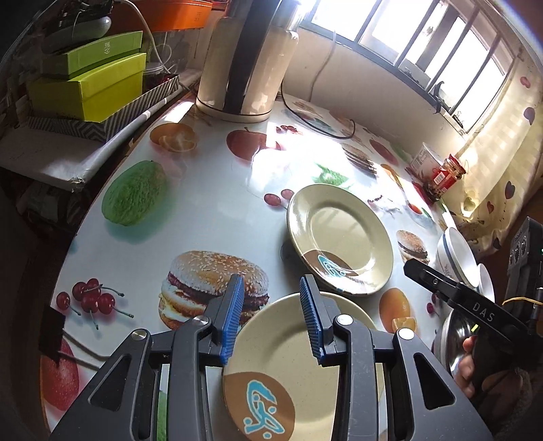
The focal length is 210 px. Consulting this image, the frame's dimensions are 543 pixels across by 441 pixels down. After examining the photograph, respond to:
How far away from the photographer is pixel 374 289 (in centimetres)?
19.2

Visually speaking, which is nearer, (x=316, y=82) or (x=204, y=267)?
(x=204, y=267)

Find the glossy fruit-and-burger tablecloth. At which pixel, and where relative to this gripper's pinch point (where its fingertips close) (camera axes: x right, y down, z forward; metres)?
(210,217), offset (-0.059, -0.045, 0.071)

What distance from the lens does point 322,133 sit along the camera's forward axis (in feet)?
1.27

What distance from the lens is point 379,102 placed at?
479mm

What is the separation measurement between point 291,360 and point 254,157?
0.24 m

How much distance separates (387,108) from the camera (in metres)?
0.49

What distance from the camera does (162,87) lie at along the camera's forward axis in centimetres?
27.7

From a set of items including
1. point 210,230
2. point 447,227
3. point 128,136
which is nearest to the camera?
point 210,230

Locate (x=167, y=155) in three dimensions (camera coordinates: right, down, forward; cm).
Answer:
(-12.7, -9.0, 22.7)

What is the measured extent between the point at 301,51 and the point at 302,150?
1.153 ft

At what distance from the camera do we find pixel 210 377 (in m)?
0.13

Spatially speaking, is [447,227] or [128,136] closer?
[128,136]

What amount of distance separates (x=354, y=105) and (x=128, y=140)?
1.912 feet

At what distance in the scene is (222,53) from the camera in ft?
0.72

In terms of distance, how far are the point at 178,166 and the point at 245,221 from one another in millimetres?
107

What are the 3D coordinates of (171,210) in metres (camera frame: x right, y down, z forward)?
(-0.098, -0.017, 0.191)

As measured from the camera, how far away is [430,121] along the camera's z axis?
1.553 ft
